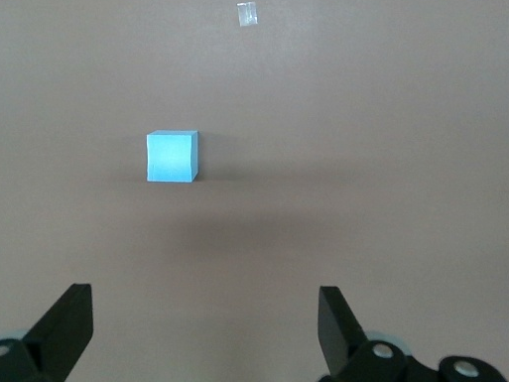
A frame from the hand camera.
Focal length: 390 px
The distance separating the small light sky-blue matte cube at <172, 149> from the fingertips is 34.2 cm.
